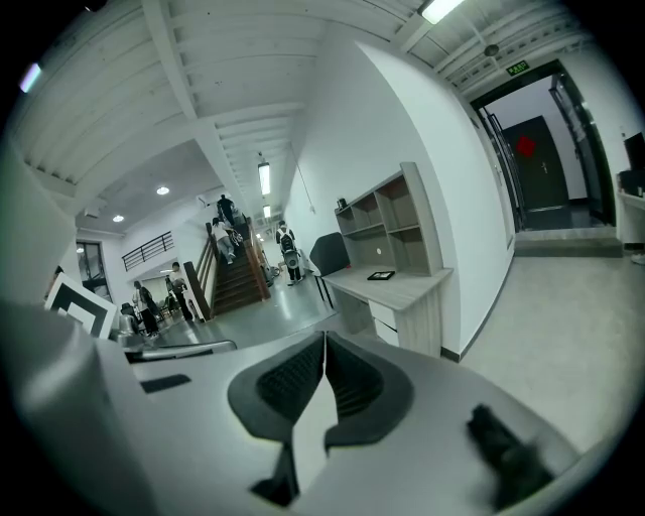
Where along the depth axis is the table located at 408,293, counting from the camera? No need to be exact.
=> Around 640 millimetres
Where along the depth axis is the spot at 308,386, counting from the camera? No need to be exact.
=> Around 82 millimetres
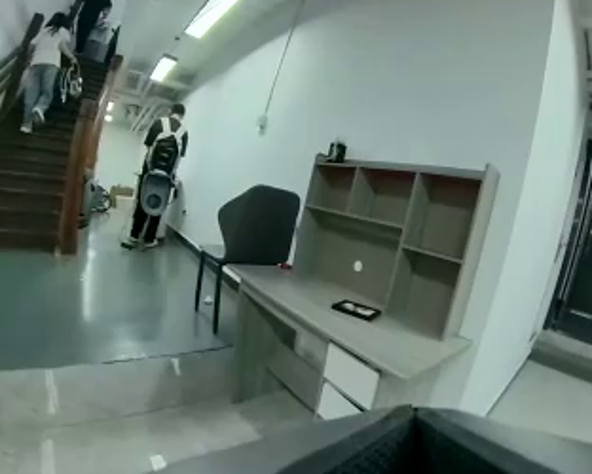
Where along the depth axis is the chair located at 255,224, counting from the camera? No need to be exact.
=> Around 1493 millimetres
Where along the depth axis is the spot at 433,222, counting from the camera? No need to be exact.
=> Around 1000 millimetres
